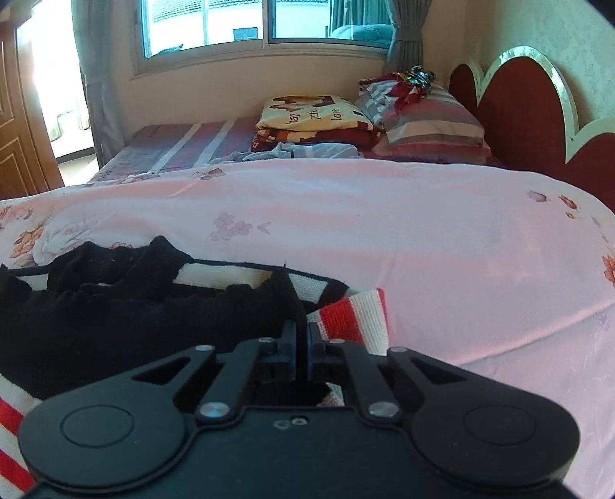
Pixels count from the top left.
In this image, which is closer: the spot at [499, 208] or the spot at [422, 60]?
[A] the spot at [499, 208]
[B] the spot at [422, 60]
[A] the spot at [499, 208]
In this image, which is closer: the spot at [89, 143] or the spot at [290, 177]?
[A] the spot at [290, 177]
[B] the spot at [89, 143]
[A] the spot at [290, 177]
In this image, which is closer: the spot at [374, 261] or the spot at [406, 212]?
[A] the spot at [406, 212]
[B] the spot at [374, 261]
[B] the spot at [374, 261]
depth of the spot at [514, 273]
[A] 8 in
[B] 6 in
[A] 8 in
